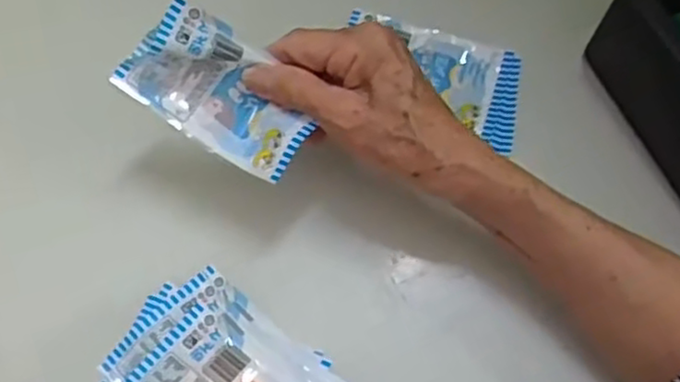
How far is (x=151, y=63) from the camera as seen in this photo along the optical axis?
0.37 meters

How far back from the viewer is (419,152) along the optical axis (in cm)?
33.8

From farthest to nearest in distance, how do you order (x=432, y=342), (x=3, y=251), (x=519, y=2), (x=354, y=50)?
1. (x=519, y=2)
2. (x=3, y=251)
3. (x=432, y=342)
4. (x=354, y=50)

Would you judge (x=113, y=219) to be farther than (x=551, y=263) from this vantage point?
Yes

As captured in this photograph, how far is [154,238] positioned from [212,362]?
0.11 m

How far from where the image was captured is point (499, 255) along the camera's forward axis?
0.39 meters

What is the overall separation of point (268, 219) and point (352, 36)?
0.13 m

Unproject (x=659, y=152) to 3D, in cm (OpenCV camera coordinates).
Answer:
(18.4, -2.2, 40.8)

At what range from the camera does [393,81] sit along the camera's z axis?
34.3cm

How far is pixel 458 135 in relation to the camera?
0.35 meters

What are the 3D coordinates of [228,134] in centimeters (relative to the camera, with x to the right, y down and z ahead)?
(-5.8, -2.9, 37.6)

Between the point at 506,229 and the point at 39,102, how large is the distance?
298 millimetres

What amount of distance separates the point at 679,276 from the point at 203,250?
0.26 m

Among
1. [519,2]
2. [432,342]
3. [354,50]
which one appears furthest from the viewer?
[519,2]

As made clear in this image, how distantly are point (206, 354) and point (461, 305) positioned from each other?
140mm

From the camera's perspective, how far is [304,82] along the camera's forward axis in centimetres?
35.9

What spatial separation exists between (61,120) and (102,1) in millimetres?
138

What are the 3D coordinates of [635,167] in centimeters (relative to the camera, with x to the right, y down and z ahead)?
(17.9, -1.4, 43.0)

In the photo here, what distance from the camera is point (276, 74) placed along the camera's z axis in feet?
1.20

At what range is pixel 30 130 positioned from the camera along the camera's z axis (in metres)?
0.45

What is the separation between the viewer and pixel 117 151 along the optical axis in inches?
17.67

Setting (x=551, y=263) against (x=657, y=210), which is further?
(x=657, y=210)

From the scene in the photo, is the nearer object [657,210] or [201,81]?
[201,81]
